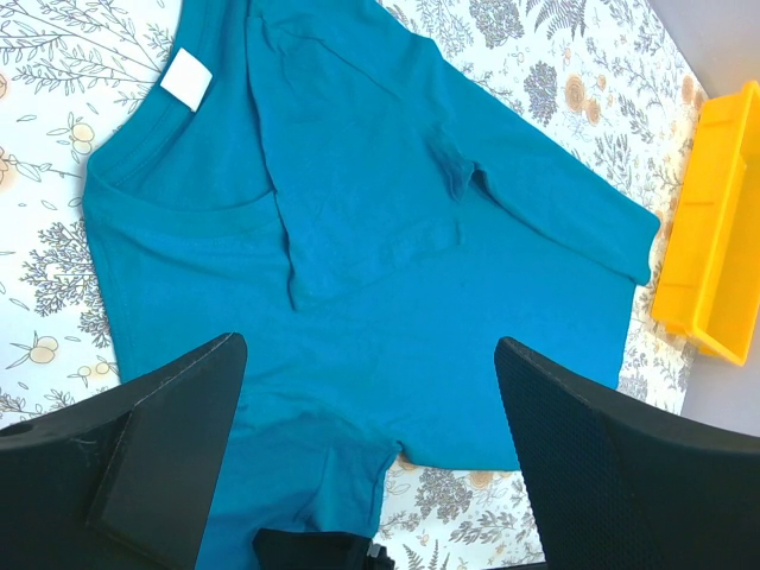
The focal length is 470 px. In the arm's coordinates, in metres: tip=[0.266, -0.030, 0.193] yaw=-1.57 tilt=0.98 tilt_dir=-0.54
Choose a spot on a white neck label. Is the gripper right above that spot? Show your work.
White neck label: pixel (187, 81)
Where the gripper would land: (196, 297)
Gap right in the image ≈ -0.006 m
Gap up in the image ≈ 0.127 m
Image right, in the arm's axes = (cos(yaw), sin(yaw)) = (cos(-1.57), sin(-1.57)) = (0.001, -1.000)
Image up, in the arm's axes = (-sin(yaw), cos(yaw)) = (1.000, 0.001)
Move = gap right · image right + gap up · image up = -0.006 · (0.001, -1.000) + 0.127 · (1.000, 0.001) = (0.127, 0.006) m
Target = tip + move = (0.266, -0.030) + (0.127, 0.006) = (0.393, -0.024) m
Distance to move = √(0.127² + 0.006²) = 0.127 m
Lined up (within 0.02 m)? 0.127 ≥ 0.02, so no
